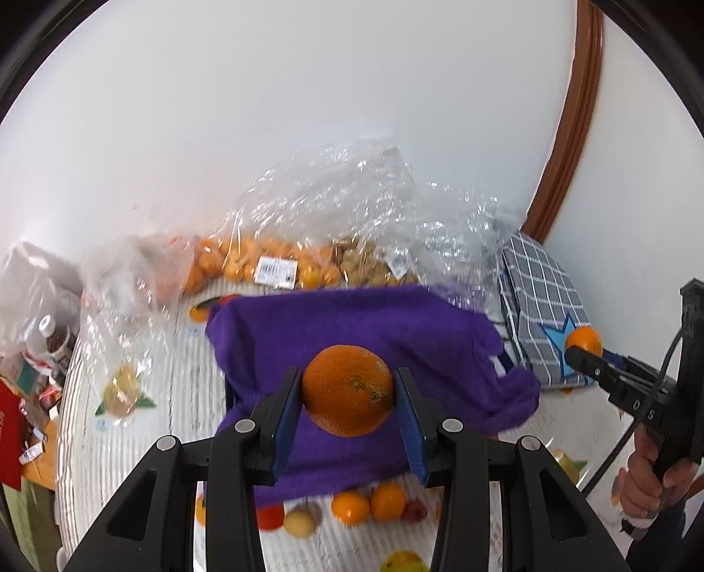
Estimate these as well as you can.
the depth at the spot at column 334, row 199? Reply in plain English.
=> The camera is 37.9 cm from the spot at column 334, row 199.
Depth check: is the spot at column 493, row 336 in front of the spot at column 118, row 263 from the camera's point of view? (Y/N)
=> N
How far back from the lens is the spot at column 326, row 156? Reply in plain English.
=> The depth is 28.9 cm.
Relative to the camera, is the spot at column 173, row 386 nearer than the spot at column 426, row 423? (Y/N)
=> N
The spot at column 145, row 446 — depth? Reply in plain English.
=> Depth: 18.5 cm.
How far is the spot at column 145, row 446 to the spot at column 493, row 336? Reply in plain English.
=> The distance is about 43.2 cm.
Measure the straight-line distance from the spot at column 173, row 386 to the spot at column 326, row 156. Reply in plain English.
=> Just about 31.7 cm.
